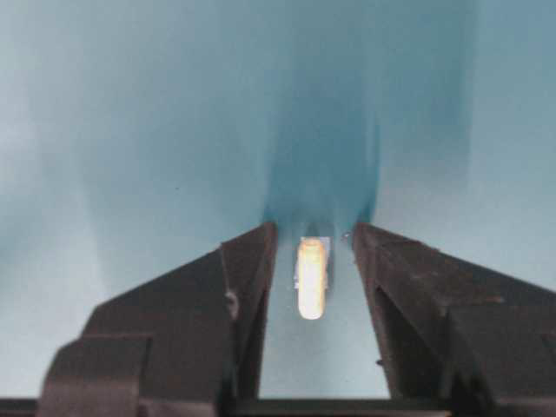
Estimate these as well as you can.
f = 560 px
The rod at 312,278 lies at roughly 0.16 meters from the camera.
